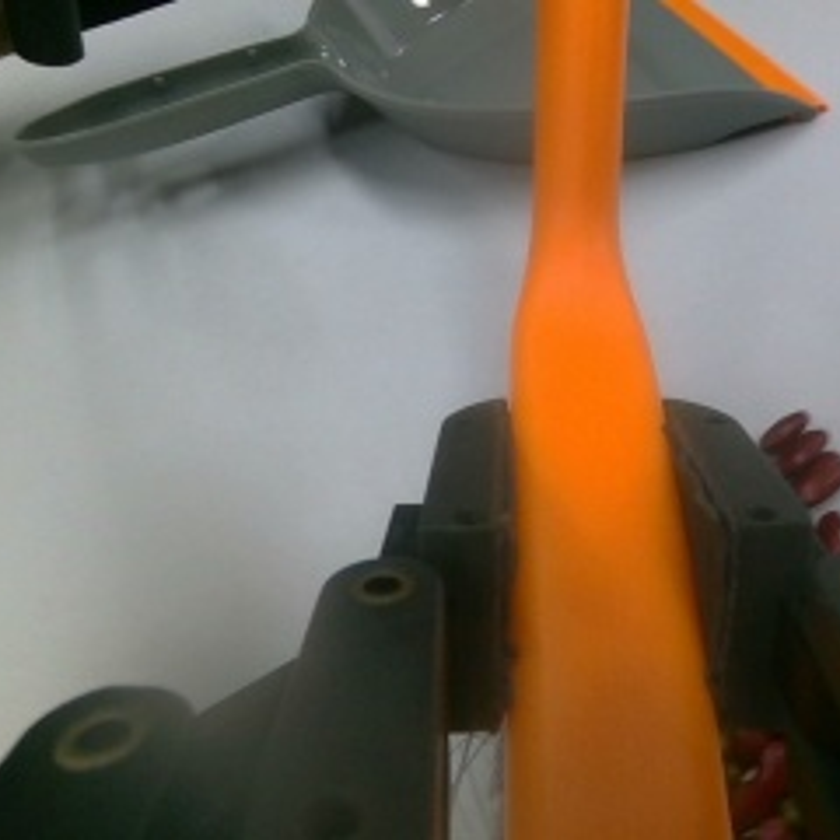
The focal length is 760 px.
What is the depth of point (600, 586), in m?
0.08
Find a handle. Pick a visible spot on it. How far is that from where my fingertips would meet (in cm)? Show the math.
Where the fingertips would meet: pixel (577, 462), depth ≈ 11.2 cm
Handle: pixel (166, 110), depth ≈ 24.9 cm
Forward = object depth - fingertip depth = 24.9 - 11.2 = 13.7 cm
Right of the fingertips ≈ -12.4 cm
Down from the fingertips ≈ -10.8 cm
Total distance = √(forward² + right² + down²) = √(13.7² + (-12.4)² + (-10.8)²) = 21.4 cm
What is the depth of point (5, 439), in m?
0.22
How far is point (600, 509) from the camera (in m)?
0.09
